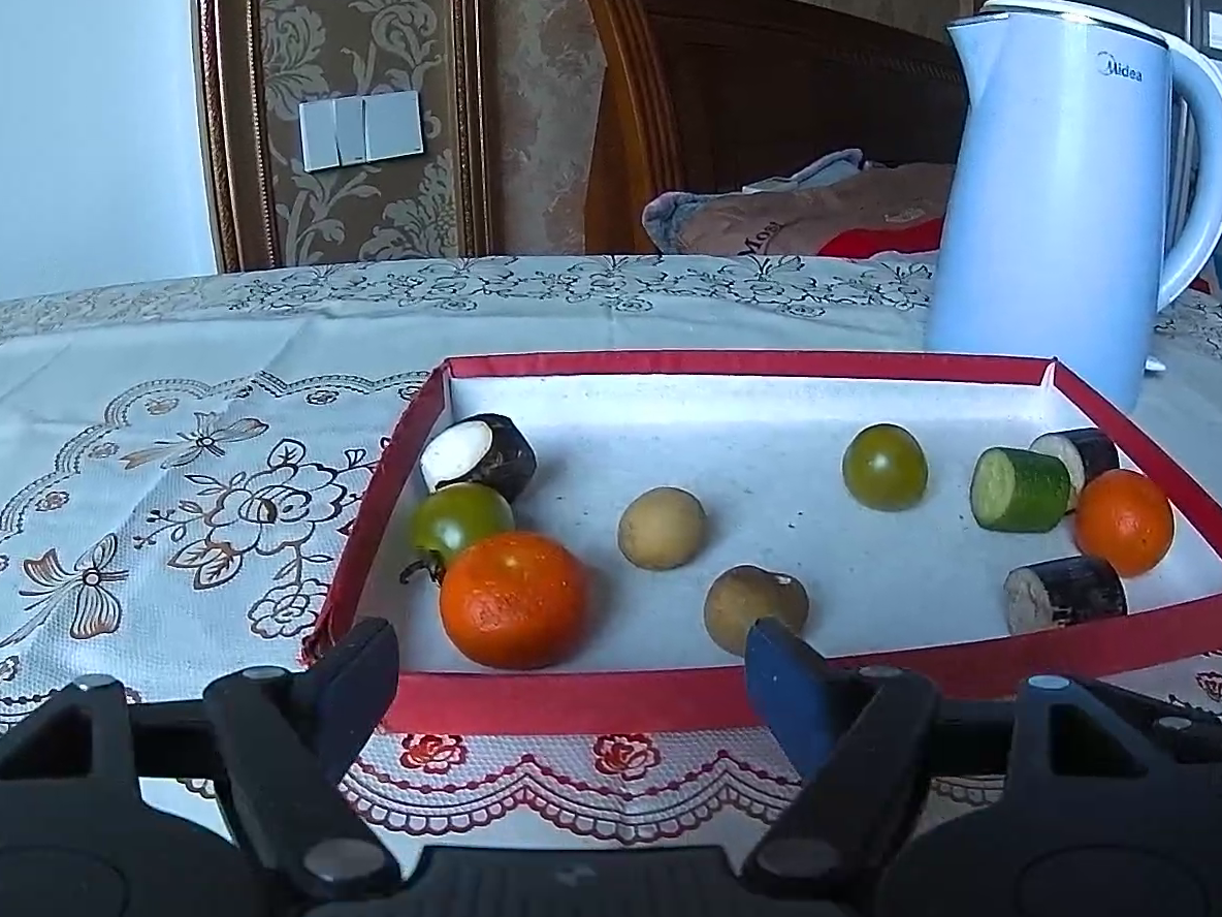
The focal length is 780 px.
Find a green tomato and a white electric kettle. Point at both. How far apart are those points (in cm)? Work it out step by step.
Green tomato: at (888, 474), depth ≈ 27.7 cm
White electric kettle: at (1054, 260), depth ≈ 35.0 cm
Gap across the image ≈ 17.8 cm
Depth gap = 35.0 - 27.7 = 7.3 cm
Distance = √(gap across the image² + depth gap²) = √(17.8² + 7.3²) = 19.2 cm
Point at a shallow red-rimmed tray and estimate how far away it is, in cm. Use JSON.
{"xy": [744, 428], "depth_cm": 34.7}
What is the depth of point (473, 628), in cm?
20.8
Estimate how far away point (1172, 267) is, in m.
0.371
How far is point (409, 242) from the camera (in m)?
1.025
